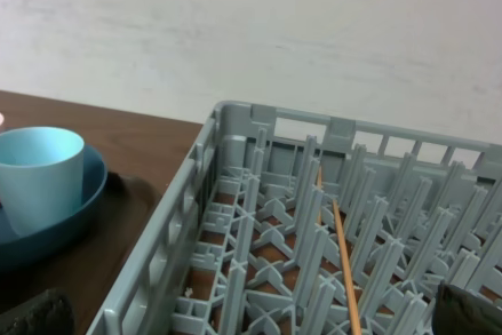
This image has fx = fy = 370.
Question: To approach the light blue cup from its side facing toward the gripper, should you come in from the left or right, in the camera's view?
Answer: right

Question: Where should a robot be, left or right of the light blue cup, to pull it away from the side edge of the picture it's nearest?
Answer: right

